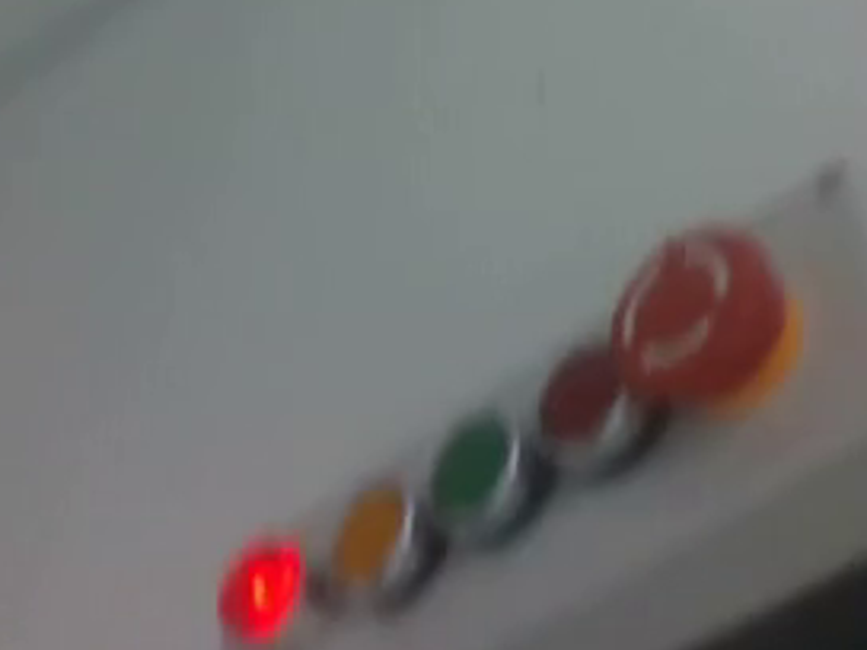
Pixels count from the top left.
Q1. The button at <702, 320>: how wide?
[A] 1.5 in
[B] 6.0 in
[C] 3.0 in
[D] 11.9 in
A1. A

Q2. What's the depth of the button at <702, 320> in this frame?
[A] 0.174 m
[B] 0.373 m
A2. B

